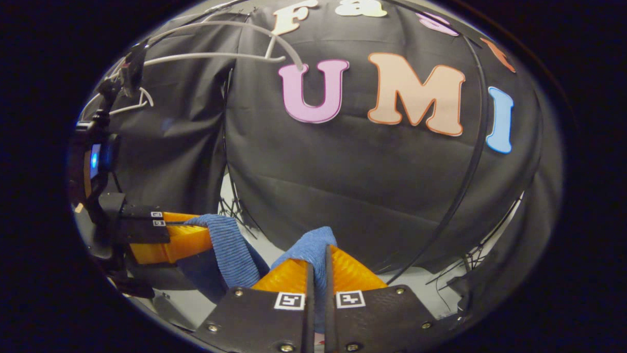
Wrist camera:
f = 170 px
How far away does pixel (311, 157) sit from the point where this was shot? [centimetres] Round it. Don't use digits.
sixty-two centimetres

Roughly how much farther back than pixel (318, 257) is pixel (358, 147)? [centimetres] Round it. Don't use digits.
forty-two centimetres

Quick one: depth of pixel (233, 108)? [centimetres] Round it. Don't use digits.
sixty-nine centimetres

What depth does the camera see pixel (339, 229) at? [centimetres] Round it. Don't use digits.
sixty-nine centimetres

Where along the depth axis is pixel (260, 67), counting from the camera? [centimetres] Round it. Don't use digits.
fifty-seven centimetres

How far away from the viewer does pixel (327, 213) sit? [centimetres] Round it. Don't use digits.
sixty-eight centimetres

